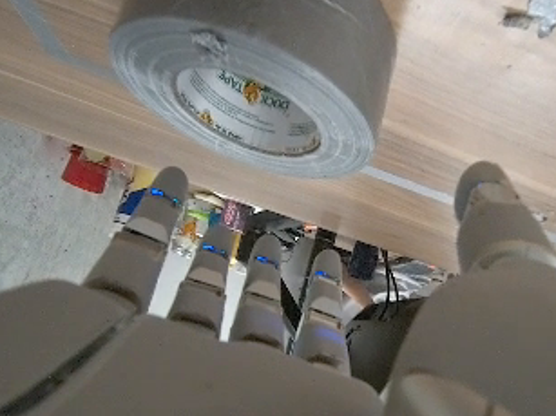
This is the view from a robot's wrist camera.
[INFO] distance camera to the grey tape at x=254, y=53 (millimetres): 169
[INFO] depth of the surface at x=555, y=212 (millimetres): 312
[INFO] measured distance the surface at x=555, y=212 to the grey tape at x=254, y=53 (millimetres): 288
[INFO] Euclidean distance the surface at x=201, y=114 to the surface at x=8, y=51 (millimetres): 233
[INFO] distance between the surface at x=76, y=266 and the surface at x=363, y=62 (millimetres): 1160
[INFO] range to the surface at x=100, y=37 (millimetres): 307
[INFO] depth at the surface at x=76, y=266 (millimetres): 1167
